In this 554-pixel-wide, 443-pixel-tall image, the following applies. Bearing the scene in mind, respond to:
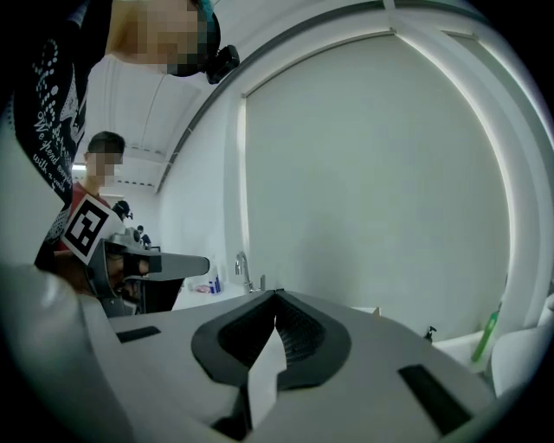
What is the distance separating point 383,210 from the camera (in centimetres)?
45.7

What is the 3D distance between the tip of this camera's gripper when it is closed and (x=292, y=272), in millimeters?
644

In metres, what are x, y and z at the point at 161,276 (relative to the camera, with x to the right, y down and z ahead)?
(-0.133, 0.062, 0.114)

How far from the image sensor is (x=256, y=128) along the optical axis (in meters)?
0.918

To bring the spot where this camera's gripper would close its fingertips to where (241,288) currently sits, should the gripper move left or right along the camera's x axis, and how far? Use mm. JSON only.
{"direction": "left", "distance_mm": 197}

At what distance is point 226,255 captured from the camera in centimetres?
76.1

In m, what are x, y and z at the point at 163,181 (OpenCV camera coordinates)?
(-2.914, -1.062, 2.620)

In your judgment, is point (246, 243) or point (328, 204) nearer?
point (328, 204)

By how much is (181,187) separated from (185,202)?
0.372 meters

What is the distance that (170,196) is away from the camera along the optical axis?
1.832 m

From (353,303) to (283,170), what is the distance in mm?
806

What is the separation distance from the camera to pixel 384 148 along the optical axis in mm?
441

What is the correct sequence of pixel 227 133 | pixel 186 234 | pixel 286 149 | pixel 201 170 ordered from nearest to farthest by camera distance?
pixel 286 149 < pixel 227 133 < pixel 201 170 < pixel 186 234

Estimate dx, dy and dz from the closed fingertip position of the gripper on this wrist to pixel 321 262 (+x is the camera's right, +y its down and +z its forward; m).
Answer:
(0.223, 0.142, 0.503)

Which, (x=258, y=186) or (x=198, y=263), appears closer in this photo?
(x=198, y=263)

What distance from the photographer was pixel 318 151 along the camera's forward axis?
63.1 centimetres

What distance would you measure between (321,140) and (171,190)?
236.1cm

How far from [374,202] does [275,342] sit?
25.00 inches

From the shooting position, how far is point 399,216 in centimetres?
41.9

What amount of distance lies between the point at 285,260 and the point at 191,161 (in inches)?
59.13

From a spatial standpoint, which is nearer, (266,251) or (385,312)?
(385,312)

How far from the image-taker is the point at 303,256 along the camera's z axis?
668 mm

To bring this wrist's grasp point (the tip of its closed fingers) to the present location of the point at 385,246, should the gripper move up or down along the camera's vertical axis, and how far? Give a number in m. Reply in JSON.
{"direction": "down", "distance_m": 0.044}

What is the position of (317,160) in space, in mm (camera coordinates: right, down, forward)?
(208, -328, 634)

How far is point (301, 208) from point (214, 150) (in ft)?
2.889

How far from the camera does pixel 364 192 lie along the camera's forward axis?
0.503 metres

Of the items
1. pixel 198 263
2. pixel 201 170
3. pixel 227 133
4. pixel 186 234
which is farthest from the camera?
pixel 186 234
